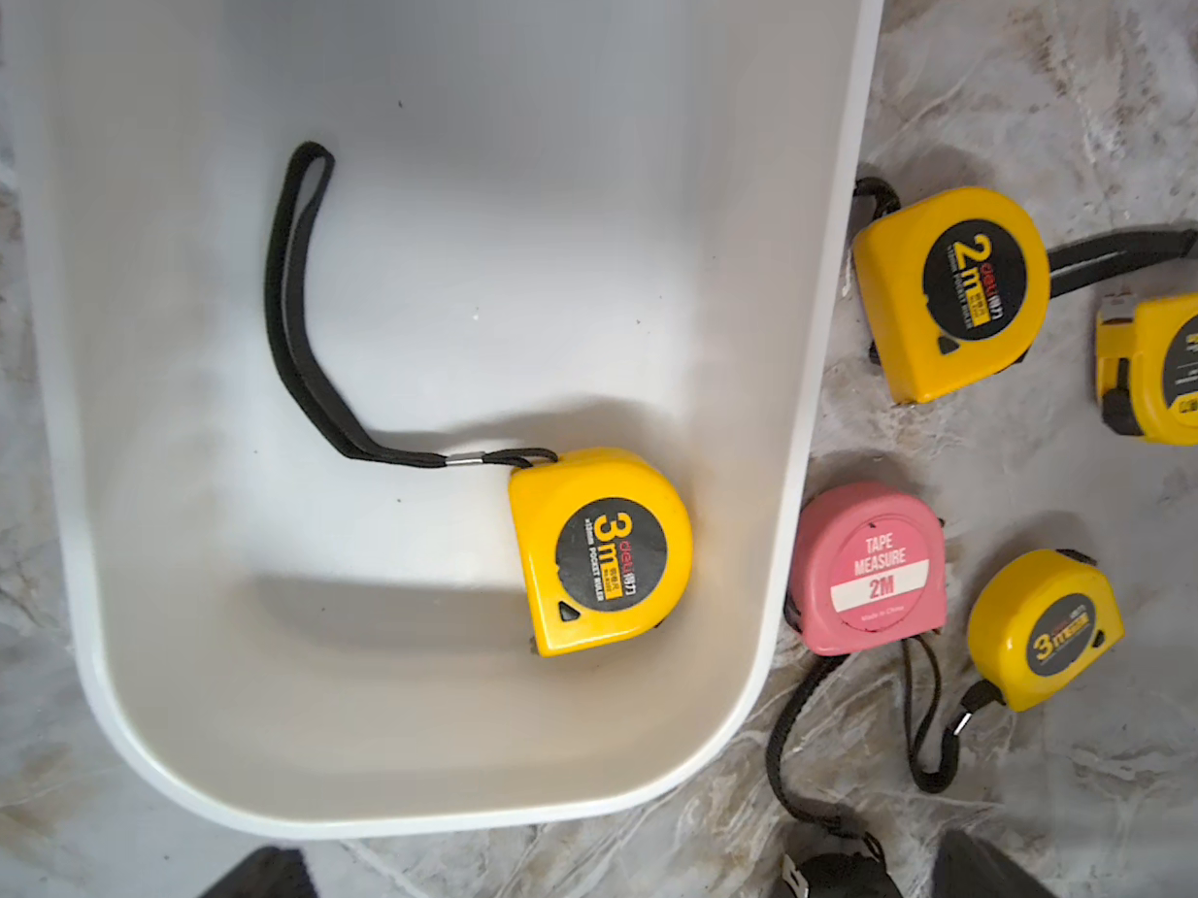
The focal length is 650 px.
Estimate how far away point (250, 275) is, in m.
0.181
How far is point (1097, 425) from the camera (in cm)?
27.3
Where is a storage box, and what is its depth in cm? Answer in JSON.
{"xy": [408, 814], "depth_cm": 17.0}
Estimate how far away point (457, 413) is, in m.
0.205
